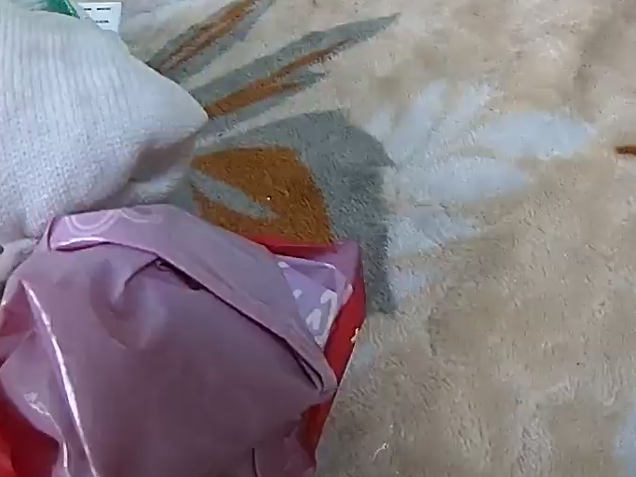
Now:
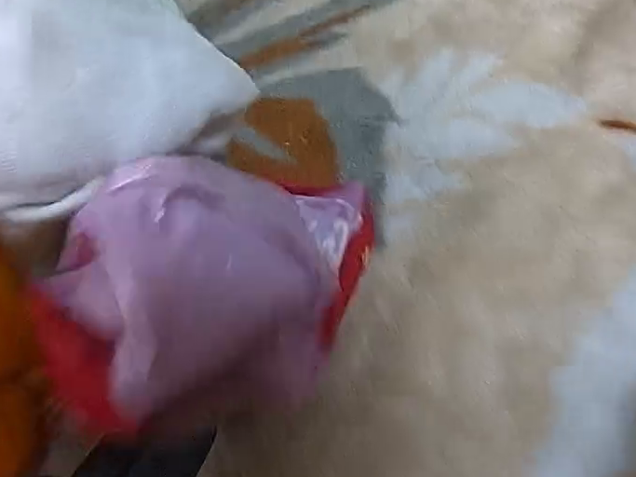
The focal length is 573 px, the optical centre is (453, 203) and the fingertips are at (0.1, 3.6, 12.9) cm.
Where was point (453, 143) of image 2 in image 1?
[458, 184]
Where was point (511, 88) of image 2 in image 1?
[514, 120]
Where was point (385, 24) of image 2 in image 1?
[365, 61]
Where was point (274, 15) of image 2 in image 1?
[241, 57]
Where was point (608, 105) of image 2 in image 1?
[619, 130]
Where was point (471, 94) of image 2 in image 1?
[471, 129]
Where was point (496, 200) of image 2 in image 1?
[517, 244]
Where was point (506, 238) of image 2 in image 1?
[534, 285]
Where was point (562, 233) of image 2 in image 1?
[595, 274]
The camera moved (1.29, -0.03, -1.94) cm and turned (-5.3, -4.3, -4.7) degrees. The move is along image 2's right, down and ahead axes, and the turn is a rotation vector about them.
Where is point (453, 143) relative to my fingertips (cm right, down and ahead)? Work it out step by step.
Match in image 1: (458, 184)
Lens distortion: small
With the camera's turn undone = (458, 184) rotated by (5.3, 4.3, 4.7) degrees = (505, 133)
Parallax in x = 505 − 453 = 52 px
Pixels from centre = 505 − 453 = 52 px
Depth = (focal length × move right − pixels from centre × move ahead) ÷ parallax = (573 × 1.29 − 52 × (-1.94)) ÷ 52 = (739.17 − (-100.88)) ÷ 52 = 840.05 ÷ 52 = 16.2 cm
Right of the camera = (x − centre x) × depth ÷ focal length = (453 − 453) × 16.2 ÷ 573 = 0.0 cm
Down from the camera = (y − centre y) × depth ÷ focal length = (143 − 203) × 16.2 ÷ 573 = -1.7 cm
Offset = (right, down, depth) − fingertips = (0.0, -1.7, 16.2) − (0.1, 3.6, 12.9) = (-0.1, -5.3, 3.3) cm
If I closed now, would that point be between the fingertips? no
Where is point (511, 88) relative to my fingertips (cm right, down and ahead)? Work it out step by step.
Match in image 1: (514, 120)
Lens distortion: small
With the camera's turn undone = (514, 120) rotated by (5.3, 4.3, 4.7) degrees = (568, 71)
Parallax in x = 568 − 511 = 57 px
Pixels from centre = 568 − 453 = 115 px
Depth = (focal length × move right − pixels from centre × move ahead) ÷ parallax = (573 × 1.29 − 115 × (-1.94)) ÷ 57 = (739.17 − (-223.1)) ÷ 57 = 962.27 ÷ 57 = 16.9 cm
Right of the camera = (x − centre x) × depth ÷ focal length = (511 − 453) × 16.9 ÷ 573 = 1.7 cm
Down from the camera = (y − centre y) × depth ÷ focal length = (88 − 203) × 16.9 ÷ 573 = -3.4 cm
Offset = (right, down, depth) − fingertips = (1.7, -3.4, 16.9) − (0.1, 3.6, 12.9) = (1.6, -7.0, 4.0) cm
If I closed now, would that point be between the fingertips? no
